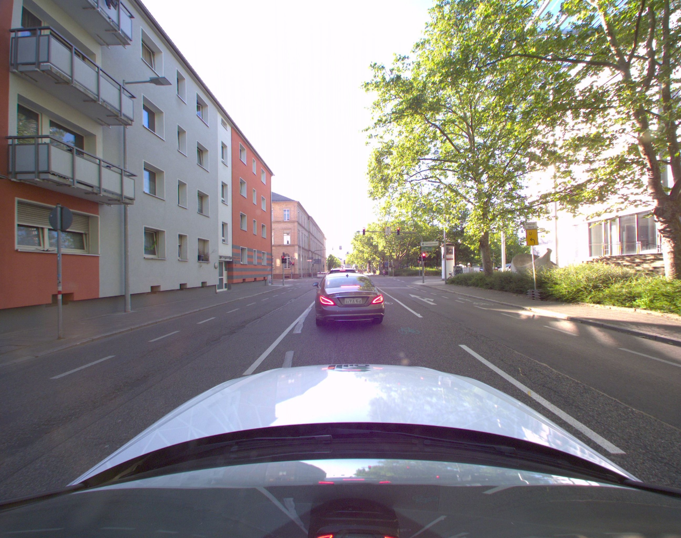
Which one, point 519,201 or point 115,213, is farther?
point 519,201

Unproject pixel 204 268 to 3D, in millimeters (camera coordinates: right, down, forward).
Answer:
(-8309, 40, 15010)

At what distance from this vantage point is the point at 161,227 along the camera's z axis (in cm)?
1167

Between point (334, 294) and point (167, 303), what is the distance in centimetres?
1000

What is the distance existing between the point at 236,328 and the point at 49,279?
218 inches

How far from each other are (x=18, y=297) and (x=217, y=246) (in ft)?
33.7

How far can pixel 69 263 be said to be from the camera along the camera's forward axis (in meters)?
7.76

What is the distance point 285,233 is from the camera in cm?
4527

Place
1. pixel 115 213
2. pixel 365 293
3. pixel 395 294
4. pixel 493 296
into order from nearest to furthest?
pixel 365 293 → pixel 115 213 → pixel 493 296 → pixel 395 294

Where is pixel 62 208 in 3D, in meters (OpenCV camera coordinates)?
(-8.48, -1.73, 7.63)

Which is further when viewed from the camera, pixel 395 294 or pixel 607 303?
pixel 395 294

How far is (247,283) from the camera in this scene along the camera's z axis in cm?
2175

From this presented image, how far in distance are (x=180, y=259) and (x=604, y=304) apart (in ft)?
59.9

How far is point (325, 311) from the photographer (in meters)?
6.19

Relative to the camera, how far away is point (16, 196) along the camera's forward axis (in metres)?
6.55

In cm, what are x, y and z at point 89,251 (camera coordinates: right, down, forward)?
(-873, -54, 871)

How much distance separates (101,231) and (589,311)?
16463 millimetres

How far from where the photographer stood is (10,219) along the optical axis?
6.45 metres

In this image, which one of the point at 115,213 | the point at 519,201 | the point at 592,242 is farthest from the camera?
the point at 592,242

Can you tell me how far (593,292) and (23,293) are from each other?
17524mm

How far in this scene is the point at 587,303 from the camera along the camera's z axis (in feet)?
30.7

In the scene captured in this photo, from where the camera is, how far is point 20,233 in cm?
660

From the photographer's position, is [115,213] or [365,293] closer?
[365,293]
